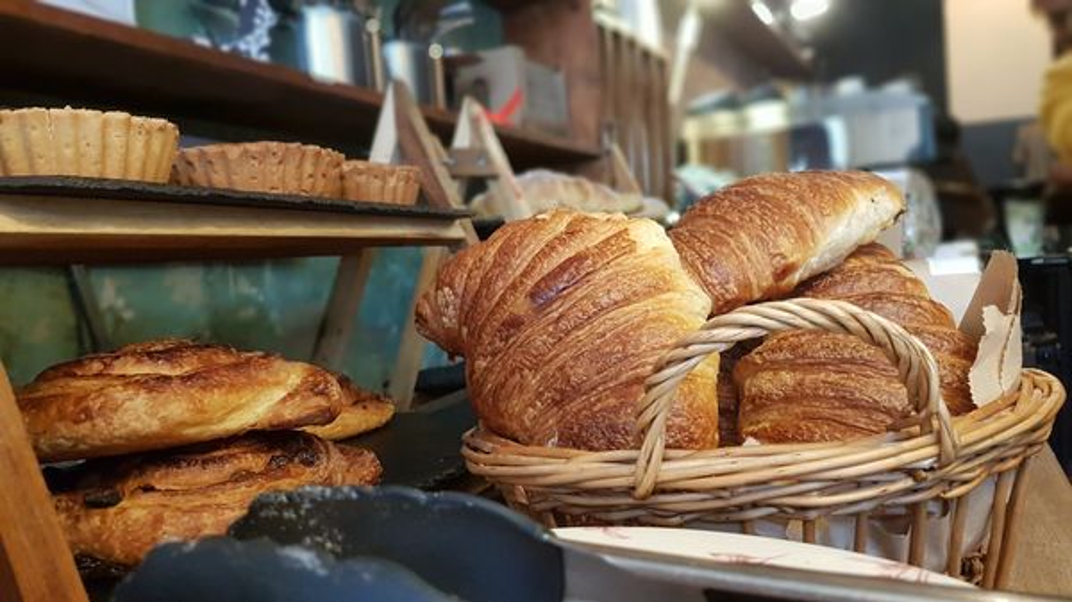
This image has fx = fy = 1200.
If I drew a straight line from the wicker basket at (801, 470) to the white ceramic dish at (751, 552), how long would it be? 7.7 cm
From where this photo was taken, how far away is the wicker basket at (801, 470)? 63.4 cm
